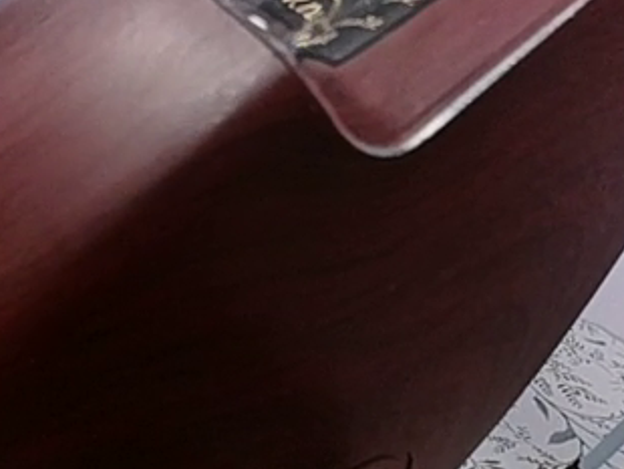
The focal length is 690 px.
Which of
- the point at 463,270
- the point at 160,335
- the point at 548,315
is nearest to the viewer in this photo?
the point at 160,335

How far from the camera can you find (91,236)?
0.054 metres

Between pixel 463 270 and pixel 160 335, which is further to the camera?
pixel 463 270

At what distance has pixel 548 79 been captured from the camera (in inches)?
2.90

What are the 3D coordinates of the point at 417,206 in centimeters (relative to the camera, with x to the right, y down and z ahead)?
(1.1, -0.3, 6.9)

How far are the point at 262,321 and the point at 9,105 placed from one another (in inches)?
1.33

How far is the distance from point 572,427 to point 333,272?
0.543 metres

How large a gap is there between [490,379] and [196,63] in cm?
6.7

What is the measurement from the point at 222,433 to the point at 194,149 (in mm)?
31

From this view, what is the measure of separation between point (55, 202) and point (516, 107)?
1.91 inches

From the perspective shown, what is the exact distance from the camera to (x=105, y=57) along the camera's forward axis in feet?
0.213

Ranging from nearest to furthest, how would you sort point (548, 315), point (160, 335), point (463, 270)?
point (160, 335)
point (463, 270)
point (548, 315)

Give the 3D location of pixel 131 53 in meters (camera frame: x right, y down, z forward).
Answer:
(-0.018, -0.018, 0.064)

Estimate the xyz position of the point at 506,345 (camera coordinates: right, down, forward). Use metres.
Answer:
(0.029, 0.017, 0.098)

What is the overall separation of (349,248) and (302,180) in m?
0.010

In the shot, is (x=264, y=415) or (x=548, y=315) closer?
(x=264, y=415)

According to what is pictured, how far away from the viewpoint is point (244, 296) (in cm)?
6.2

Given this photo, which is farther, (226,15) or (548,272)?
(548,272)

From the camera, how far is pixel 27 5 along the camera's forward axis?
80 mm

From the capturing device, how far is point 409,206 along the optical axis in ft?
0.225

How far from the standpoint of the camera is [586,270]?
4.09 inches

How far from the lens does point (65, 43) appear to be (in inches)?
2.71

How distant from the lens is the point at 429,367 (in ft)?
0.286
